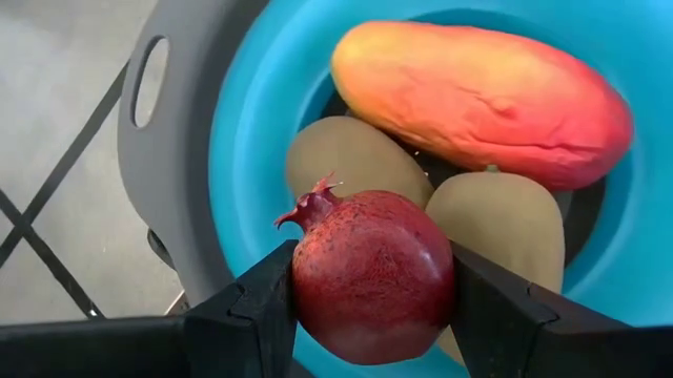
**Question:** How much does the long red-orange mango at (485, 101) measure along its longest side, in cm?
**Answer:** 11.2 cm.

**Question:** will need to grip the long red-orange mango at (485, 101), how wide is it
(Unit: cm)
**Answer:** 4.9 cm.

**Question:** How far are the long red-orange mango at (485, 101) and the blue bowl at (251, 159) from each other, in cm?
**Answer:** 8.9 cm.

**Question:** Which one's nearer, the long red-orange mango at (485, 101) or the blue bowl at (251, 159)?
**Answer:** The long red-orange mango.

